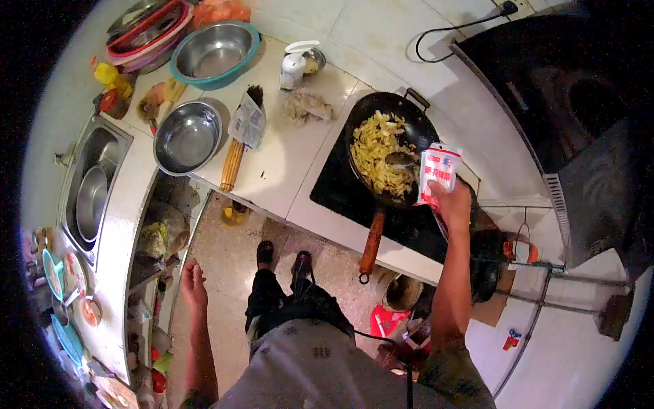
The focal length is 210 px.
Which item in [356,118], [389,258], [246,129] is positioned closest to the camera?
[246,129]

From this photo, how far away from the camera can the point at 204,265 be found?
1.18m

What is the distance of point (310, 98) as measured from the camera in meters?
0.61

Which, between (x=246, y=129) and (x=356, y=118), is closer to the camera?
(x=246, y=129)

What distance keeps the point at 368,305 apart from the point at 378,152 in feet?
4.45

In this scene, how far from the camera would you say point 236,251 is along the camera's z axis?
1223 millimetres

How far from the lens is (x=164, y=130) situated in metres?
0.44

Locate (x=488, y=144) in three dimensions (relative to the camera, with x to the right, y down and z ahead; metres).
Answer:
(0.650, -0.298, 0.719)

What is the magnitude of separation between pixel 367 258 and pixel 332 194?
234mm

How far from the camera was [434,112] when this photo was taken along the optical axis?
27.15 inches

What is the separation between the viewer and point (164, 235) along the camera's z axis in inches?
29.16

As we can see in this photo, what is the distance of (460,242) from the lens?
0.34 metres

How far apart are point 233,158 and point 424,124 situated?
1.996ft

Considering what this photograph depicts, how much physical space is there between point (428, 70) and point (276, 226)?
1214 mm

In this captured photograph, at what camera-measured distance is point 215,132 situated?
1.679 ft

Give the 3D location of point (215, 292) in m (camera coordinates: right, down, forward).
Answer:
(-0.903, 0.584, 1.237)

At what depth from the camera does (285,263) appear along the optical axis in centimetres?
137.0

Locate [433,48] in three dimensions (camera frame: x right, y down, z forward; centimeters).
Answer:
(27.9, -48.8, 43.7)

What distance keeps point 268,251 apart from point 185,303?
3.196 ft

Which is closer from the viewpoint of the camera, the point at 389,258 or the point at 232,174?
the point at 232,174

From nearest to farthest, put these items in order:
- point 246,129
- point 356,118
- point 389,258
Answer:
point 246,129
point 356,118
point 389,258

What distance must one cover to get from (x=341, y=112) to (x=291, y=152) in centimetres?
21.9
